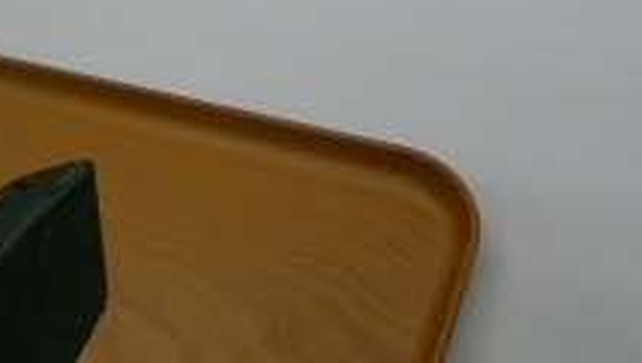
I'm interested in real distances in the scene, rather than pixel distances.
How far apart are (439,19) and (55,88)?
0.175m

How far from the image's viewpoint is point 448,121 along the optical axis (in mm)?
254

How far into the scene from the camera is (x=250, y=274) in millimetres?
214

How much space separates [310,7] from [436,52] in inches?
2.75

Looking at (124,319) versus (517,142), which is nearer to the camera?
(124,319)

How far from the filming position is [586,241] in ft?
0.698

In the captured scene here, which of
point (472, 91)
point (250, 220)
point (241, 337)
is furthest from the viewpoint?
point (472, 91)

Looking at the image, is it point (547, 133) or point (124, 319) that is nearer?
point (124, 319)

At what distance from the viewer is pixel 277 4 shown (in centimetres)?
32.0

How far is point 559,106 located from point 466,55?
4.7cm

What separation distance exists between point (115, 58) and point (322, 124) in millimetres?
111

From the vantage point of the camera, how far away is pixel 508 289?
0.204 meters

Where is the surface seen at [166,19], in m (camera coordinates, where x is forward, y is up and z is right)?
(0.320, 0.080, -0.076)

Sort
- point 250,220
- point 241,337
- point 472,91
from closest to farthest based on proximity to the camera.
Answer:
point 241,337 < point 250,220 < point 472,91

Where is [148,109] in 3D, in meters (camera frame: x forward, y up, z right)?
(0.267, 0.030, -0.071)

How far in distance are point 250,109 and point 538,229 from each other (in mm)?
123

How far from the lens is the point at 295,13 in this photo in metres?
0.314

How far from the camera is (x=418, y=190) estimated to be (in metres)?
0.230

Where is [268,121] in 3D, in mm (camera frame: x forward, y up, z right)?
(248, 23, -20)

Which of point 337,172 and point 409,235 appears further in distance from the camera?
point 337,172

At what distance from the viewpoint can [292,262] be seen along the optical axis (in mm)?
216

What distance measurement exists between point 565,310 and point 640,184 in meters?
0.060

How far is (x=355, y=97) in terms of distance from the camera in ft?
0.882
